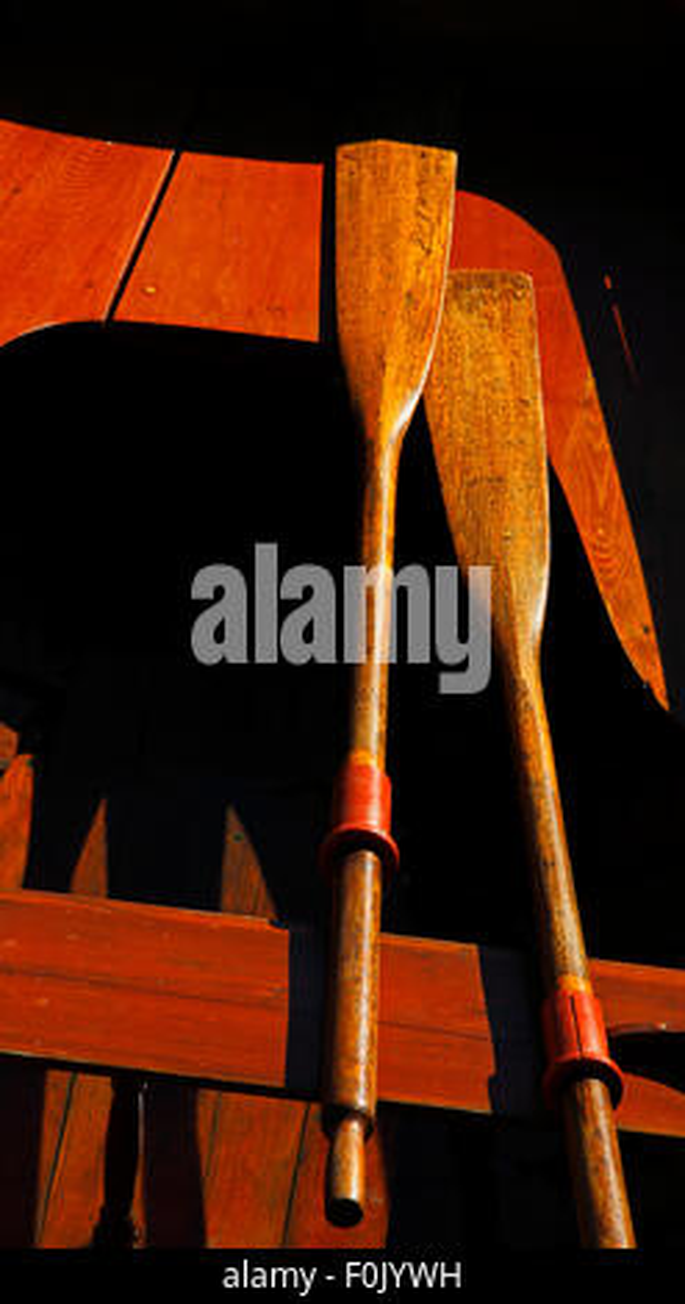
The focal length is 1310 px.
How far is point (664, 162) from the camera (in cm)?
234.8
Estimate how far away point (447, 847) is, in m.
2.08
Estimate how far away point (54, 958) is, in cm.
131.4
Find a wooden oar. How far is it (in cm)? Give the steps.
Location: (381, 409)
Opposite edges: (339, 1216), (389, 142)
Apparent size = sqrt((389 - 339)**2 + (1216 - 142)**2) = 1075 px
True size ~ 145.4 cm
Distance = focal length * true size / apparent size = 1310 * 145.4 / 1075 = 177.2 cm
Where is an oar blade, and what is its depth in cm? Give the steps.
Location: (495, 442)
Opposite edges: (478, 273), (511, 636)
Apparent size = sqrt((511 - 478)**2 + (636 - 273)**2) = 364 px
True size ~ 50.4 cm
Distance = focal length * true size / apparent size = 1310 * 50.4 / 364 = 181.4 cm
